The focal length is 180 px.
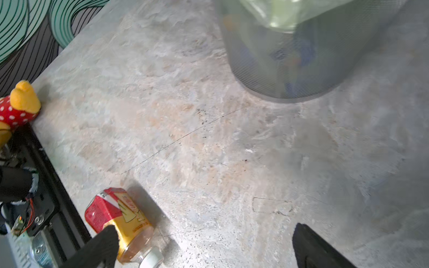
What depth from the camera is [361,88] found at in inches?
11.66

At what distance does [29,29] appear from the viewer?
46.4 centimetres

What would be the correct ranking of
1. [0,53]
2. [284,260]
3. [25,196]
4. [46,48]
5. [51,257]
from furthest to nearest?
1. [46,48]
2. [0,53]
3. [25,196]
4. [51,257]
5. [284,260]

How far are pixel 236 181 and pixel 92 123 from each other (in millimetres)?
335

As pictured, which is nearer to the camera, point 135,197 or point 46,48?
point 135,197

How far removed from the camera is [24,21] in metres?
0.45

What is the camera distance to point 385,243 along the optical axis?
23.5 centimetres

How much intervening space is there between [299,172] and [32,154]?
21.97 inches

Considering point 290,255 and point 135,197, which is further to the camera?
point 135,197

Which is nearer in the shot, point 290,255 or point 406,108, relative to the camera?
point 290,255

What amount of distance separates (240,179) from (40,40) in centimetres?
65.6

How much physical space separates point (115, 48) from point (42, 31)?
0.792 ft

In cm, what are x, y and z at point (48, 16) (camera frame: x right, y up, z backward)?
(-46.3, 30.5, -47.9)

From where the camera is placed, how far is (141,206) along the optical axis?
1.027ft

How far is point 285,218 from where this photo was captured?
26.4cm

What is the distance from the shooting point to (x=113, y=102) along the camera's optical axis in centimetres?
39.9

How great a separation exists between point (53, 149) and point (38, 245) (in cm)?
17.9

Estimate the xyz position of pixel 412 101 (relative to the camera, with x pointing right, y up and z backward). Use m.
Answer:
(0.280, 0.044, -0.276)

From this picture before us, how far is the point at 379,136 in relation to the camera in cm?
27.1

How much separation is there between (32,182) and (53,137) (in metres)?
0.10

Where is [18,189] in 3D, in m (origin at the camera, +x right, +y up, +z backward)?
(-0.378, -0.100, -0.334)

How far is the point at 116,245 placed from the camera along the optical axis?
0.308 ft

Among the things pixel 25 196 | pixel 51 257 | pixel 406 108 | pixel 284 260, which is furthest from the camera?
pixel 25 196
